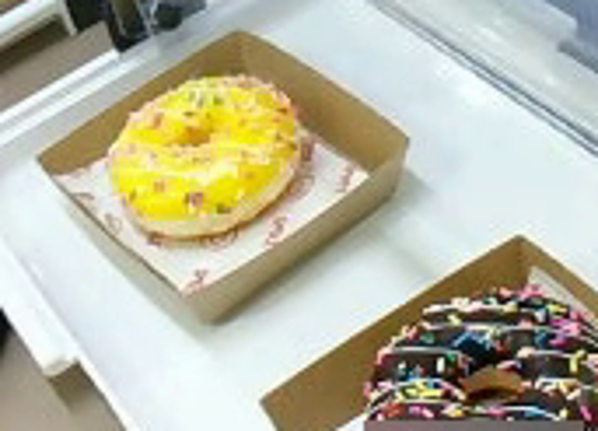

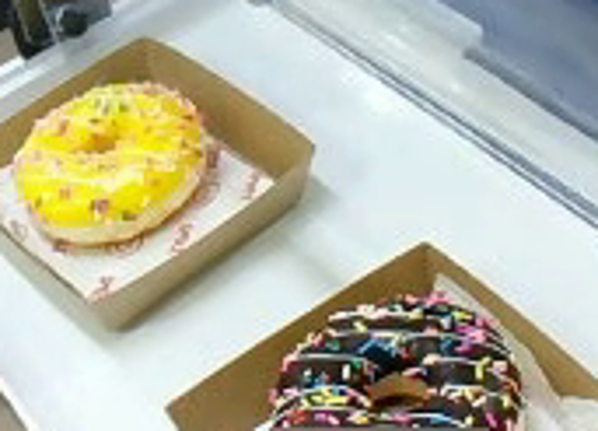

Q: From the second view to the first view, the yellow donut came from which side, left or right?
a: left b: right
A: a
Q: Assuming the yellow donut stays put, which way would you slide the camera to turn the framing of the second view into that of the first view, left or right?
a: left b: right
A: a
